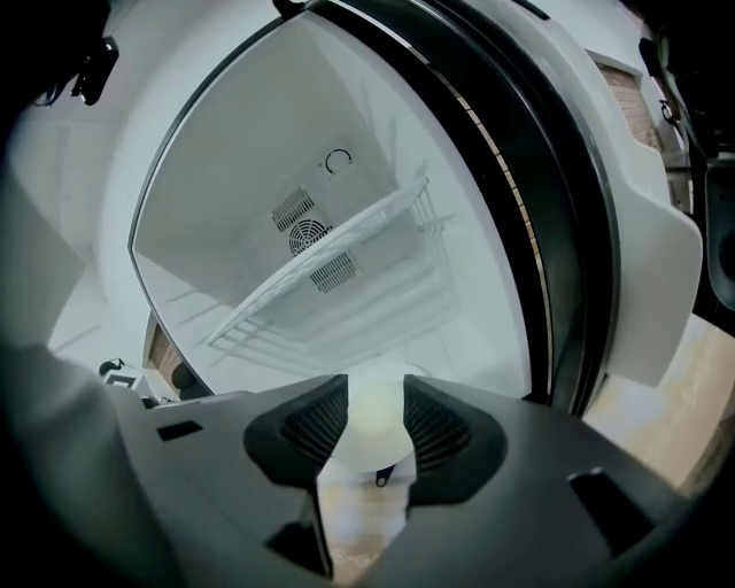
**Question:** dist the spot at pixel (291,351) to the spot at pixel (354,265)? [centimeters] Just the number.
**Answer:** 23.9

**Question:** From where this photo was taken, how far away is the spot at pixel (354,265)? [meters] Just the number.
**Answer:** 0.315

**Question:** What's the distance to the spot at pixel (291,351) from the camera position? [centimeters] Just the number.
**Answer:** 36.0

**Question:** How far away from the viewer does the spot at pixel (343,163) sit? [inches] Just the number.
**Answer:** 10.1

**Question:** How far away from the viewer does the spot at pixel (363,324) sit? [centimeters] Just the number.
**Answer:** 35.0

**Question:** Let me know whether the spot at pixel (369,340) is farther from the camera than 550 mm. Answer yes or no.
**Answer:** no

